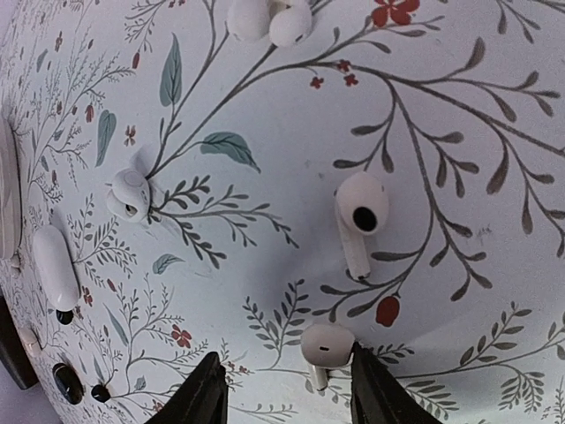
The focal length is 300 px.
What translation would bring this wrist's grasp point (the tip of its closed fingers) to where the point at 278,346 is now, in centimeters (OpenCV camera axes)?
(-0.3, 0.1, 1.5)

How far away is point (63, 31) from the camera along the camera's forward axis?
162 mm

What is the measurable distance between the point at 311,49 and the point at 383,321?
8.9 cm

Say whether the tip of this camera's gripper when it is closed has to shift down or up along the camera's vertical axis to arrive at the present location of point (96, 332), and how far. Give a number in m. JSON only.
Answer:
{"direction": "down", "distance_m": 0.042}

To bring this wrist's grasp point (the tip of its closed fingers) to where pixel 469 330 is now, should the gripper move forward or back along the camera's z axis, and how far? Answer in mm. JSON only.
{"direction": "back", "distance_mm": 18}

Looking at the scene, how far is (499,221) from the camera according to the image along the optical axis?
2.70 inches

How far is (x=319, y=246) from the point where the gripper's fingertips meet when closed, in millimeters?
42

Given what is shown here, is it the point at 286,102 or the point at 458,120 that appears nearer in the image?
the point at 458,120

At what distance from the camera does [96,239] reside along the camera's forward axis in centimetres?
16.0

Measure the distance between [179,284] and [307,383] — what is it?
70 mm

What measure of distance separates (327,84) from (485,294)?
7.9cm

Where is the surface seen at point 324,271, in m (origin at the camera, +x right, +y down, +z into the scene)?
(0.013, 0.020, 0.095)

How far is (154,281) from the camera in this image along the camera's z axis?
0.14m

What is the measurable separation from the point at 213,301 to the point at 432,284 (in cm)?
8.5

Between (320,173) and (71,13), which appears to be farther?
(71,13)

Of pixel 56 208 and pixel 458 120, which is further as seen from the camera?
pixel 56 208

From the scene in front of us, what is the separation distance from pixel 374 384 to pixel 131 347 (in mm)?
162

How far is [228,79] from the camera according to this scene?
0.330 feet

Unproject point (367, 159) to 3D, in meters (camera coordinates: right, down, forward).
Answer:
(0.024, -0.015, 0.084)

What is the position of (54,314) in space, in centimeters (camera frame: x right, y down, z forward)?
(-24.3, 11.1, 24.2)

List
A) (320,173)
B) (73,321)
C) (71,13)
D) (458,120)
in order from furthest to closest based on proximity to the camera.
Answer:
(73,321) → (71,13) → (320,173) → (458,120)

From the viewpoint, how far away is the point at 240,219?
0.11 metres

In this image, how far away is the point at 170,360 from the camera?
0.14 m

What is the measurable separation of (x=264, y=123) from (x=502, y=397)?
0.13 m

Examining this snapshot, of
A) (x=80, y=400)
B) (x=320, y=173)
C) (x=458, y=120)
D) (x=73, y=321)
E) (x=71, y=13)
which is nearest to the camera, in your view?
(x=458, y=120)

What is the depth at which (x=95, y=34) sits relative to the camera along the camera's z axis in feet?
0.46

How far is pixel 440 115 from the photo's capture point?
72mm
